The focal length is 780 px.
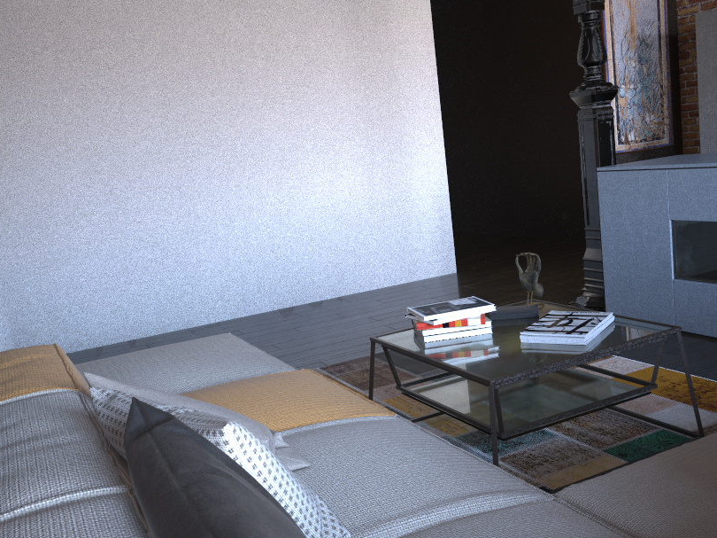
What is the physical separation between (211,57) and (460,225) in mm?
4339

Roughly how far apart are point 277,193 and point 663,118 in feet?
12.4

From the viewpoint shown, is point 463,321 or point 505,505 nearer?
point 505,505

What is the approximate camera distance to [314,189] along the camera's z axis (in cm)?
584

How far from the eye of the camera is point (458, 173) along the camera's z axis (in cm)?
890

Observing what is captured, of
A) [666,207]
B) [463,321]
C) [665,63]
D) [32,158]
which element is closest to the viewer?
[463,321]

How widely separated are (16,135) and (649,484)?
4522mm

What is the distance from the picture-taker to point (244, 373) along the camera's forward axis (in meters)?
2.80

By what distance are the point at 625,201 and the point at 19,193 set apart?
364cm

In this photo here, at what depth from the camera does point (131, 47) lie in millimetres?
5193

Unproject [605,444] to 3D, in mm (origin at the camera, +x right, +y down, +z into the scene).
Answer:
(845, 601, 2673)

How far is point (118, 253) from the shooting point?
527cm

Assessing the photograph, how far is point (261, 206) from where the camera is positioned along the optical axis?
223 inches

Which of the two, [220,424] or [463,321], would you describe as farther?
[463,321]

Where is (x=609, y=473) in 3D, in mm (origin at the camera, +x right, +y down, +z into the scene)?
(534, 435, 1660)

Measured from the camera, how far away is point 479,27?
811 centimetres

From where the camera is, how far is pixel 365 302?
5663mm

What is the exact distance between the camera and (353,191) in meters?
5.98

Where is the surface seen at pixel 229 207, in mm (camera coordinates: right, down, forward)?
(-912, -432, 5573)

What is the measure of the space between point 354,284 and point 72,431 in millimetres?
4583

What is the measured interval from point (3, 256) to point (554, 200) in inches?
192

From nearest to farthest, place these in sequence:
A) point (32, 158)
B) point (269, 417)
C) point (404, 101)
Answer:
1. point (269, 417)
2. point (32, 158)
3. point (404, 101)

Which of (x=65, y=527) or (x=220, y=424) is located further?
(x=220, y=424)
